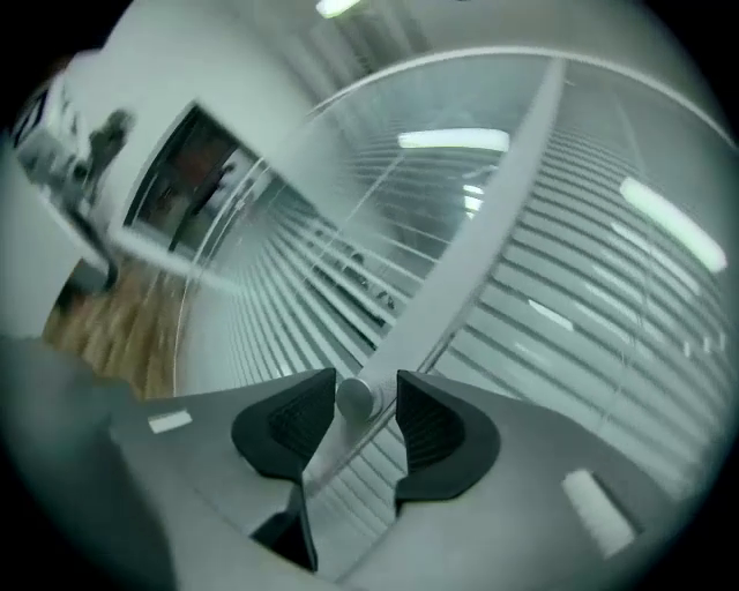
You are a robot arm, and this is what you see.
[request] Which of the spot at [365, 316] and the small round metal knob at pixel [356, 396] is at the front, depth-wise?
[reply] The small round metal knob at pixel [356, 396] is the nearer one.
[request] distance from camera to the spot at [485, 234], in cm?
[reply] Roughly 12 centimetres.
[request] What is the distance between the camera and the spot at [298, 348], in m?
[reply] Around 0.23 metres.
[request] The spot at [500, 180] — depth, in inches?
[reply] 5 inches.
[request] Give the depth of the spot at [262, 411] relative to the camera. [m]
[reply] Maybe 0.05 metres.
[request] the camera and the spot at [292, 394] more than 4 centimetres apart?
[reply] Yes
